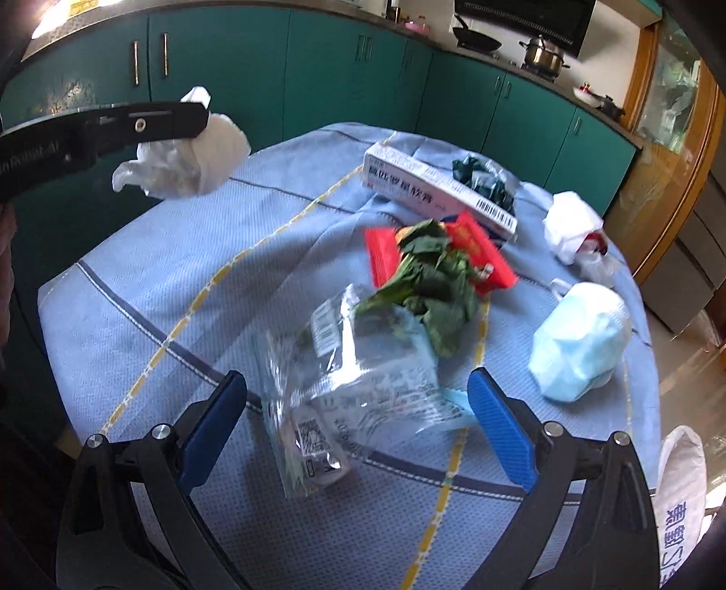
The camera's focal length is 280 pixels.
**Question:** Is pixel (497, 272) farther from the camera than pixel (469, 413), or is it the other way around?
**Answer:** Pixel (497, 272) is more distant.

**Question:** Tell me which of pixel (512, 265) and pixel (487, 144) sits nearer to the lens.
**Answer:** Pixel (512, 265) is in front.

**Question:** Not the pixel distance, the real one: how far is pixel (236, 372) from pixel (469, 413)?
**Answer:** It's about 10.2 cm.

